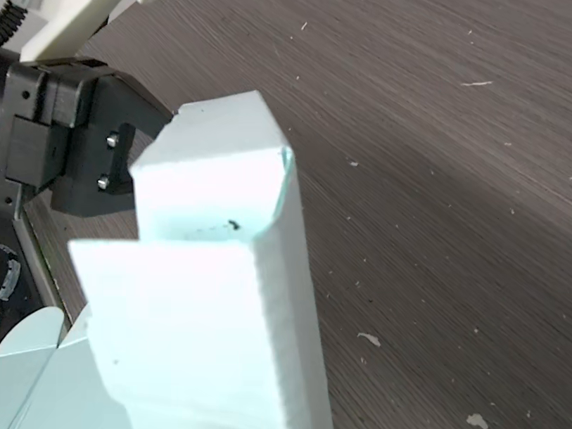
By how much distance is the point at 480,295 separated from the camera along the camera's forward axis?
0.307m

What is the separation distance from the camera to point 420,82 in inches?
15.88

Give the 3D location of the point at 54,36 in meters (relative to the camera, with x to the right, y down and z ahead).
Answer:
(-0.106, -0.076, 0.212)

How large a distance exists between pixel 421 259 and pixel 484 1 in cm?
24.6

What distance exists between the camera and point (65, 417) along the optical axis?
0.219 metres

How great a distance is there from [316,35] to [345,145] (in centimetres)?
13.8

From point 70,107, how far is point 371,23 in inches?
13.18

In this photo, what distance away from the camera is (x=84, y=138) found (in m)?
0.225

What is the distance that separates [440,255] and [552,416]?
0.108 meters

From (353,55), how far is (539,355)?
284 mm

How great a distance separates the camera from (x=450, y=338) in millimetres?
300

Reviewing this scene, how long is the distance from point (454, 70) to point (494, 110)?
52mm

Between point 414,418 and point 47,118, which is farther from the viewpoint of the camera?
point 414,418

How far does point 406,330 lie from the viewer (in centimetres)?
31.1

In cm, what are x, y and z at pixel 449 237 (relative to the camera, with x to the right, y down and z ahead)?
(11.3, 1.5, 33.1)

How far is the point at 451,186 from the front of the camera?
349mm

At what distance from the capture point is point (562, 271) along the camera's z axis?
29.9cm

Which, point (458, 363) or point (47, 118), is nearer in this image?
point (47, 118)

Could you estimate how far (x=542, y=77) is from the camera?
369mm

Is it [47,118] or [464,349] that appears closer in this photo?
[47,118]

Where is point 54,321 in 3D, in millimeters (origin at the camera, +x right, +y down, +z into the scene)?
(-148, 64, 300)
